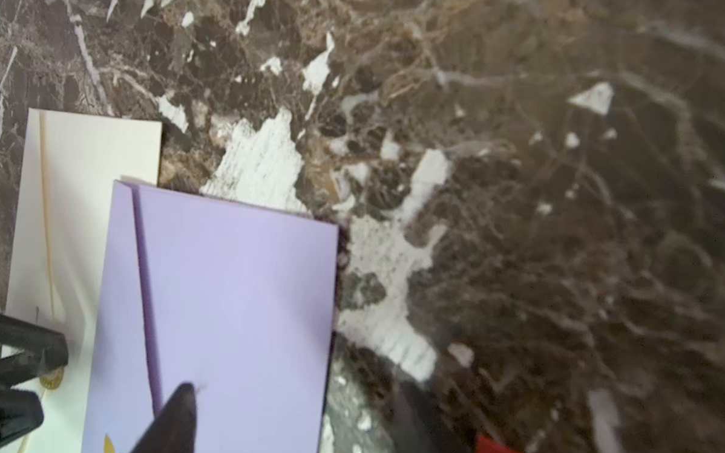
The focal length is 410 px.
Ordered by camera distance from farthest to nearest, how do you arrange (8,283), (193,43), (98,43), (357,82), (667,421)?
(8,283)
(98,43)
(193,43)
(357,82)
(667,421)

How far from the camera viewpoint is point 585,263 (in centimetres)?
9.9

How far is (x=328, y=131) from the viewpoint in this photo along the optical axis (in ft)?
0.398

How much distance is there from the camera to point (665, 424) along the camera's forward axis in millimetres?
95

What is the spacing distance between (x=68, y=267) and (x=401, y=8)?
18.2 cm

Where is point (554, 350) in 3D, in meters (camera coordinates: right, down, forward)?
(0.041, 0.024, 0.102)

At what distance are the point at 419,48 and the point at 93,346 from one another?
6.93 inches

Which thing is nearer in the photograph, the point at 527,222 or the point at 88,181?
the point at 527,222

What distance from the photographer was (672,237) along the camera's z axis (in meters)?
0.093

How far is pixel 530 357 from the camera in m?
0.104

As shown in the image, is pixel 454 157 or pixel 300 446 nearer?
pixel 454 157

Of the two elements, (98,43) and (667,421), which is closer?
(667,421)

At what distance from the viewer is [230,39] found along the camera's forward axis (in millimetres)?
136

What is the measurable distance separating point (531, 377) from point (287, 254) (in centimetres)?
7.0

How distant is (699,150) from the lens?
90mm

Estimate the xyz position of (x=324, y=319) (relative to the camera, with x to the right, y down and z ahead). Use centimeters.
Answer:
(-1.2, 2.5, 12.4)

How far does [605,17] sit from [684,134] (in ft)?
0.090

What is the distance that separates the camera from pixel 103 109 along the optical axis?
0.552ft

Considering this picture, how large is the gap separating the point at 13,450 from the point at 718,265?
29.1 cm

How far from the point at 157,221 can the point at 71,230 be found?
0.063m

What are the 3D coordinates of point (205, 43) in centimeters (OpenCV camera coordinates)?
(-6.0, -6.5, 14.1)

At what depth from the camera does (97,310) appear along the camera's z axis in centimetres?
16.9

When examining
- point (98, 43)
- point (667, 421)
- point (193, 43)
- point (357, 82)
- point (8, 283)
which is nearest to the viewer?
point (667, 421)
